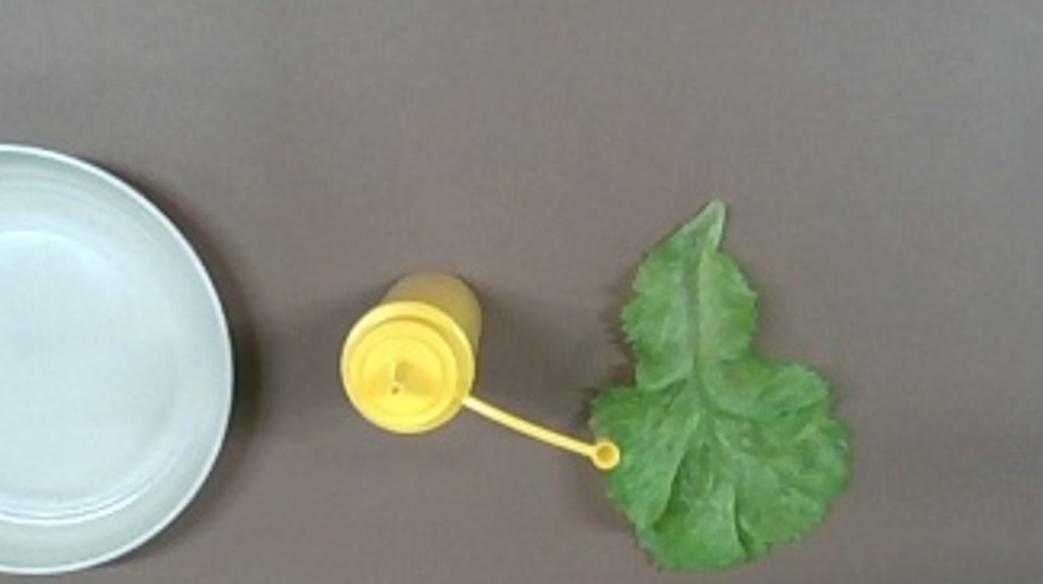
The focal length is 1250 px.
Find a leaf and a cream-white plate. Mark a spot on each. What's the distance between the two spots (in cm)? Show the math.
Leaf: pixel (730, 434), depth ≈ 57.3 cm
Cream-white plate: pixel (17, 360), depth ≈ 58.1 cm
Gap across the image ≈ 33.4 cm
Depth gap = 58.1 − 57.3 = 0.8 cm
Distance = √(gap across the image² + depth gap²) = √(33.4² + 0.8²) = 33.4 cm
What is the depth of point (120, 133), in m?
0.564
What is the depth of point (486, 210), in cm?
57.1
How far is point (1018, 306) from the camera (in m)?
0.578
